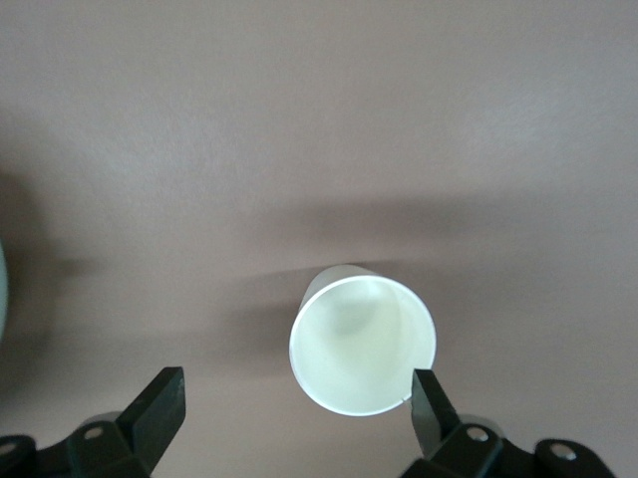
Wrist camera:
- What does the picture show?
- A white cup seen from above on a plain surface, with two black gripper fingers at the bottom and part of a pale object at the left edge.
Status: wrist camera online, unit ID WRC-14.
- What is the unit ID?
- The unit ID is WRC-14.
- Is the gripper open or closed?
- Open
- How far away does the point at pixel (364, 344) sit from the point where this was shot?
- About 0.27 meters
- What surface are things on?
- A plain, smooth greyish surface
